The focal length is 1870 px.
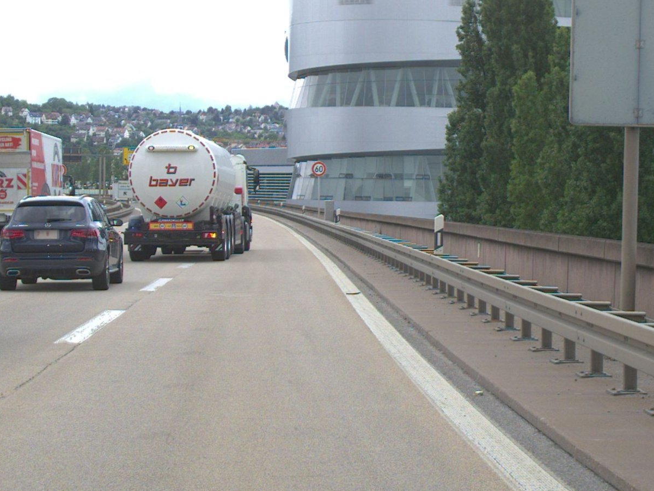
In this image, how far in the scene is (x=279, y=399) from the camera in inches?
571

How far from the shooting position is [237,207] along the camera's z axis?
5117 centimetres

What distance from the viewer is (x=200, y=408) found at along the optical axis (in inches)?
543

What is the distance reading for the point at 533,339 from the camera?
19.4 metres

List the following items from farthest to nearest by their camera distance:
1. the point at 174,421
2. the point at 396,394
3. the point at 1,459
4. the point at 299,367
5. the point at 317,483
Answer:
the point at 299,367
the point at 396,394
the point at 174,421
the point at 1,459
the point at 317,483

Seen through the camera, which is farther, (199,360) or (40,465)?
(199,360)

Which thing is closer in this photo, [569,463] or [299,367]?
[569,463]

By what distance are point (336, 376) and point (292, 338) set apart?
4.18 m

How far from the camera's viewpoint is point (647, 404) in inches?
537

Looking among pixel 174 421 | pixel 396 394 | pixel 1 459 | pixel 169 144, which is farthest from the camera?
pixel 169 144

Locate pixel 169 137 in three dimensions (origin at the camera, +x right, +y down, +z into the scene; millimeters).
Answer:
(-3948, -2679, 46646)

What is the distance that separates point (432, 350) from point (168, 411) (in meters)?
6.18

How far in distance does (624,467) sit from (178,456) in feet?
8.63

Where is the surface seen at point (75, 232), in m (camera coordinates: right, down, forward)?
(-4.09, -0.21, 30.24)

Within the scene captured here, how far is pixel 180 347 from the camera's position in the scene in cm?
1939

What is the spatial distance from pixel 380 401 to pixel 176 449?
3191mm

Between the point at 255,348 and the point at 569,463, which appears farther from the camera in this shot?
the point at 255,348

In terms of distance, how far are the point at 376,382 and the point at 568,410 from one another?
9.46 feet

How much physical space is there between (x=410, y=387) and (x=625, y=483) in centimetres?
539

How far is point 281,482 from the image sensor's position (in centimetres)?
1031

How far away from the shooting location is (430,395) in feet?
49.0

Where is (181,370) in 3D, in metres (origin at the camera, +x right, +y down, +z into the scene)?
(-1.32, 1.12, 16.87)

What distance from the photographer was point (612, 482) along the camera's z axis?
10540 mm
